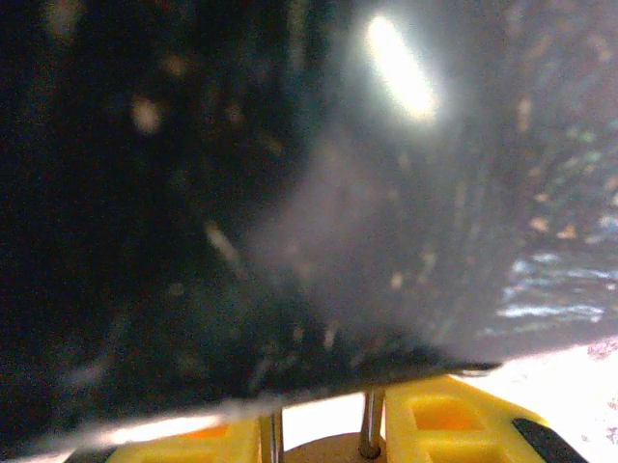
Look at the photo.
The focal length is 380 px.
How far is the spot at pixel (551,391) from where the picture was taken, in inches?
13.6 inches

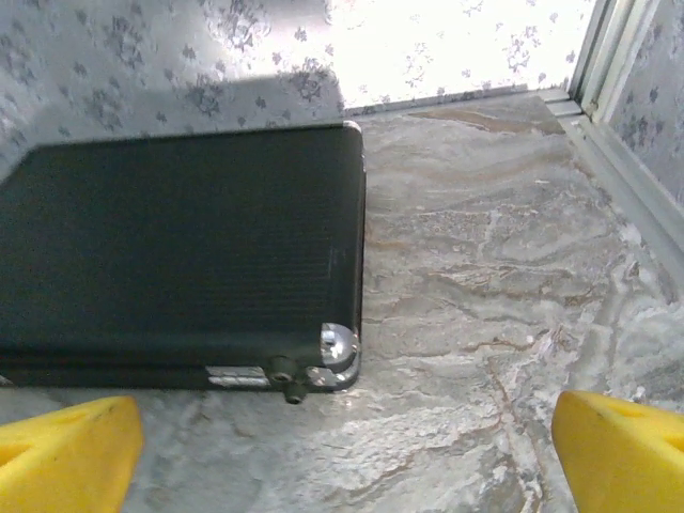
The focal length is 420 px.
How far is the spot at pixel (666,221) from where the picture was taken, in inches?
13.0 inches

